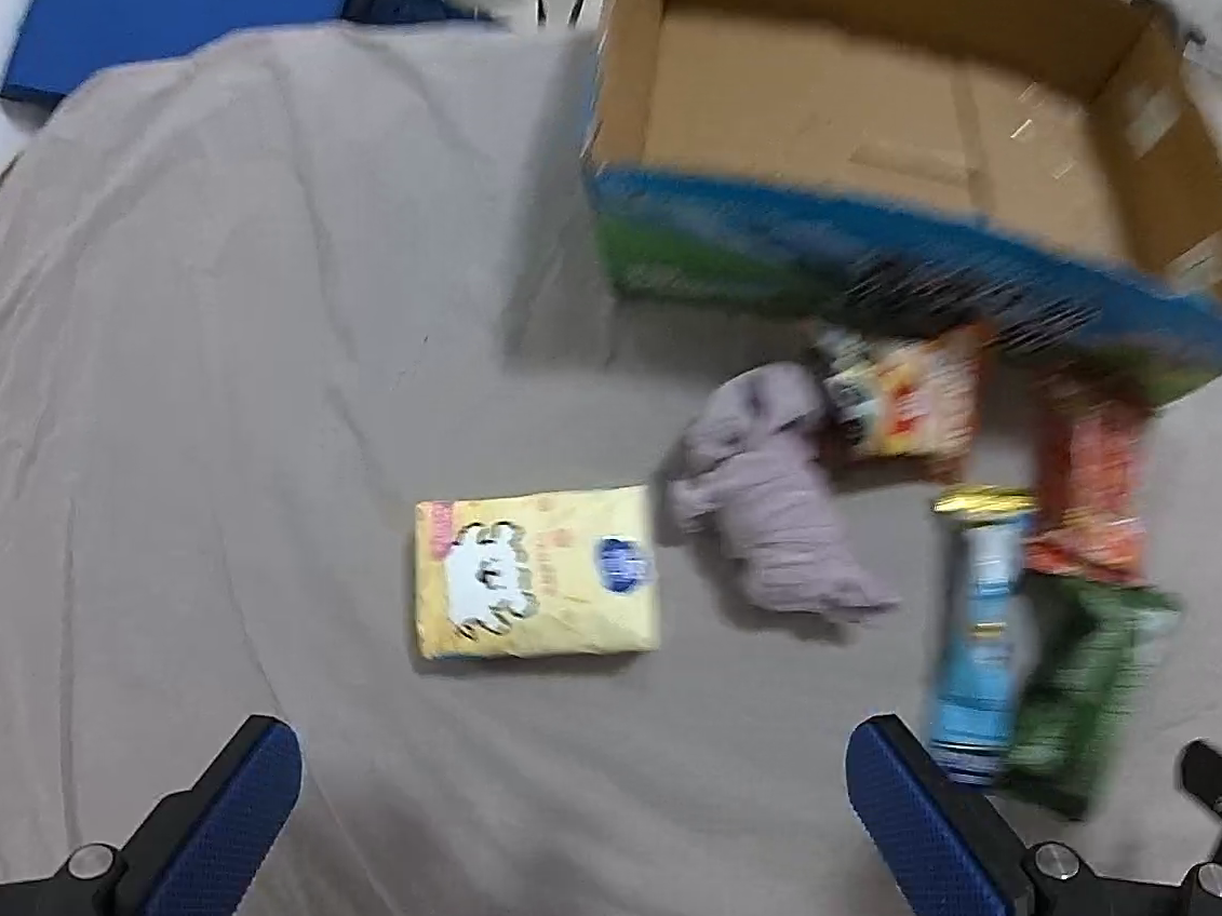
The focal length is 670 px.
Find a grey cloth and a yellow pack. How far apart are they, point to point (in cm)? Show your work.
Grey cloth: at (768, 510), depth ≈ 25.9 cm
Yellow pack: at (536, 575), depth ≈ 26.5 cm
Gap in the image plane ≈ 9.6 cm
Depth gap = 26.5 − 25.9 = 0.6 cm
Straight-line distance = √(gap in the image plane² + depth gap²) = √(9.6² + 0.6²) = 9.6 cm
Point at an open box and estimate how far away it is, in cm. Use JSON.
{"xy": [903, 116], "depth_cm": 29.6}
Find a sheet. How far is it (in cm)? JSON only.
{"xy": [190, 353], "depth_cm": 33.2}
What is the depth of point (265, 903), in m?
0.278
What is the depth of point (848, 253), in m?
0.227
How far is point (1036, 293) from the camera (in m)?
0.212
